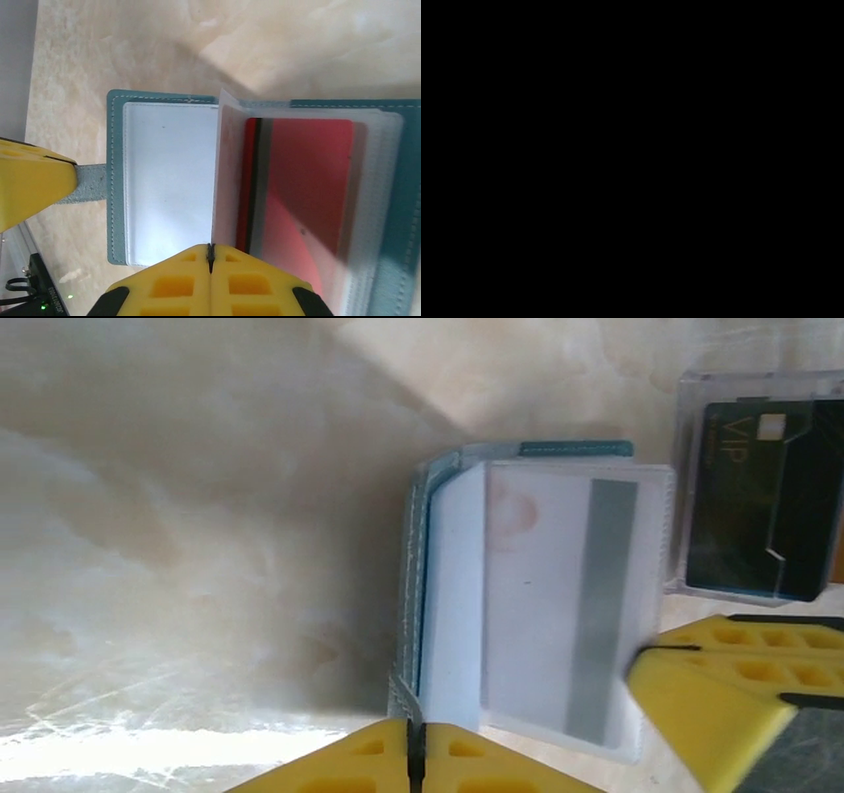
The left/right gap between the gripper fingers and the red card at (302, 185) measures 4 cm right.
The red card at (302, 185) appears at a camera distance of 11 cm.
